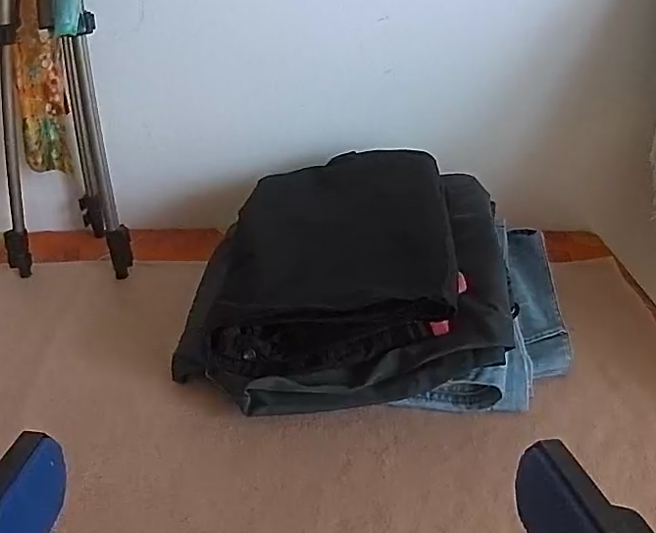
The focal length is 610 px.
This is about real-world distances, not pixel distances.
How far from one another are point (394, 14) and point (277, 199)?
9.53 inches

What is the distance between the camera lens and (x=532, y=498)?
103 millimetres

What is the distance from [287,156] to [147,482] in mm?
400

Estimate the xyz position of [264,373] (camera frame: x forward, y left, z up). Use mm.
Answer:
(425, 45, -76)

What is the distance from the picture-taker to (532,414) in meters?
0.450

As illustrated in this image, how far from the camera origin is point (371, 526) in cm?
35.9

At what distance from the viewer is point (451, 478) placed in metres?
0.396

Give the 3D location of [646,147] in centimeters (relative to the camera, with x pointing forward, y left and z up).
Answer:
(70.1, -41.7, 15.3)

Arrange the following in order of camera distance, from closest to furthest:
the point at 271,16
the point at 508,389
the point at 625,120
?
the point at 508,389 → the point at 271,16 → the point at 625,120

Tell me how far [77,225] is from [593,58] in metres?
0.642

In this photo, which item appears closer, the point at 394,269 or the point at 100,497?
the point at 100,497

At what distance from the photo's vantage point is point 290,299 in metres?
0.424

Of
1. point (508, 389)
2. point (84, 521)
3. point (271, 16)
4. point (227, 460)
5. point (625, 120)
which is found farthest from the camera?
point (625, 120)

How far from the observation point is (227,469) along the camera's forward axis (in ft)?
1.292

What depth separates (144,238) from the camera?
2.181 ft

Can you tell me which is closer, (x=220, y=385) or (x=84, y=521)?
(x=84, y=521)

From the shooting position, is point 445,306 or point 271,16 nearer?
point 445,306

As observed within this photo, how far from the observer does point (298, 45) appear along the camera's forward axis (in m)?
0.604

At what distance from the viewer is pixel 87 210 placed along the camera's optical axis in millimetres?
644

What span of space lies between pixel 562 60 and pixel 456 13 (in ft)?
0.465

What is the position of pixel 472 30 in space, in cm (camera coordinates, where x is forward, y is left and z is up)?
(61.1, -15.9, 25.4)

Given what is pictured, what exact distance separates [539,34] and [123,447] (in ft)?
1.934

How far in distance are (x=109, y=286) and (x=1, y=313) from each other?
0.371 feet
